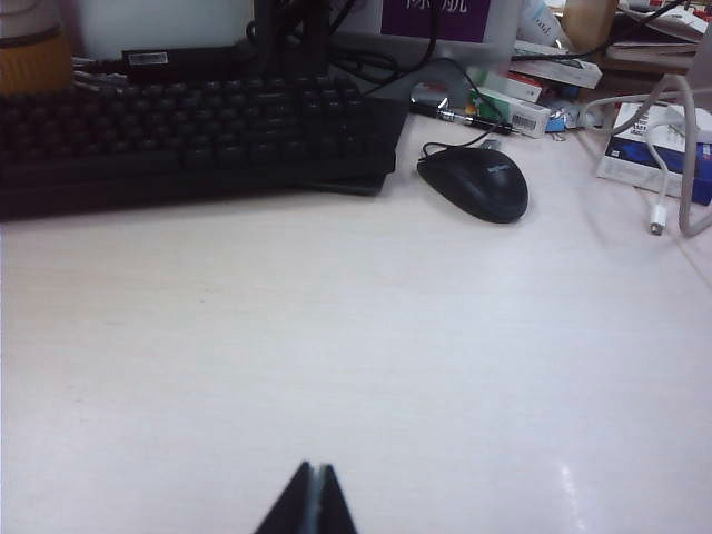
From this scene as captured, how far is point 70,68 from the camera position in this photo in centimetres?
45.9

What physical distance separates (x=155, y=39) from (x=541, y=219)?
47.6cm

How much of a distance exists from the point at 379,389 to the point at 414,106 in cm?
40.8

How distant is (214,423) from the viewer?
0.243m

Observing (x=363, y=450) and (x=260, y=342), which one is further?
(x=260, y=342)

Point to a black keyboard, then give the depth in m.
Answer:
[190,134], 0.400 m

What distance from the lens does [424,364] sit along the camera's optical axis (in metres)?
0.280

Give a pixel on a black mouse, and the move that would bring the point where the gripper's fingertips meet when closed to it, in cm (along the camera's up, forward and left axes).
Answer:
(475, 184), offset (10.4, 30.2, -9.6)

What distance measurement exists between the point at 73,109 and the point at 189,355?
0.858ft

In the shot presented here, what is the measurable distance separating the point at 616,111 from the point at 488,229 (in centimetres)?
29.9

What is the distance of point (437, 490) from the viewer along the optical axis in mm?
223

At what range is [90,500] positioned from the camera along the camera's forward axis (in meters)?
0.211

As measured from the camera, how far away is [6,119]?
39.5cm

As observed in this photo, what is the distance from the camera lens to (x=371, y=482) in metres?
0.224

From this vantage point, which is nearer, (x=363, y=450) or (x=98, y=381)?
(x=363, y=450)

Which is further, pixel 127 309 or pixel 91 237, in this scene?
pixel 91 237

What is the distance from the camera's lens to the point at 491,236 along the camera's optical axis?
386 millimetres

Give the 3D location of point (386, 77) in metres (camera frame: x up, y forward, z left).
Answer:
(0.213, 0.564, -0.024)

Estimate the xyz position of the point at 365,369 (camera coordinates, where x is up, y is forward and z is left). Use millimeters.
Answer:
(-55, 274, 0)
